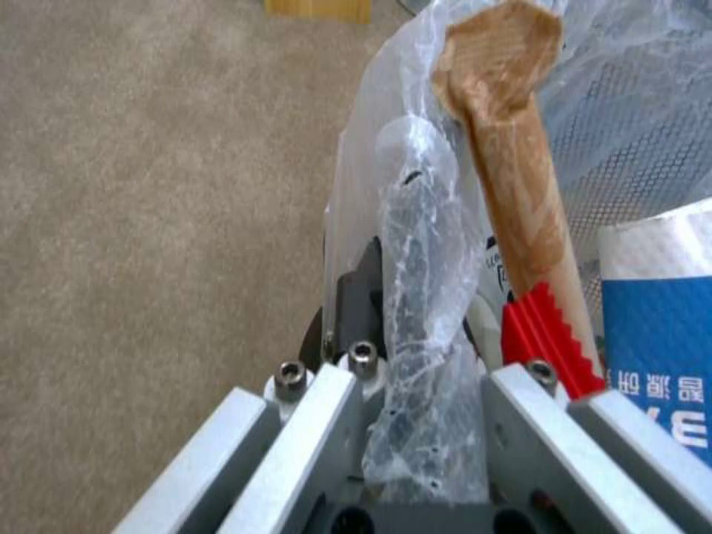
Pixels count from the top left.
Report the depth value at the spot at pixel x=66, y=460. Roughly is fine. 347 mm
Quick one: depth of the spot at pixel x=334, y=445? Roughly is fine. 77 mm
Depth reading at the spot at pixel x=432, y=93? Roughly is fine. 105 mm
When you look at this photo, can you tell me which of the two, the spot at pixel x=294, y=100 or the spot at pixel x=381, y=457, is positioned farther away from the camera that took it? the spot at pixel x=294, y=100
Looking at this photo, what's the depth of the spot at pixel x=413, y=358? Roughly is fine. 92 mm
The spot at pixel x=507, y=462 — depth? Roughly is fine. 83 mm
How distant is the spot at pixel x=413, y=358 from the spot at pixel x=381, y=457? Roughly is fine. 19 mm
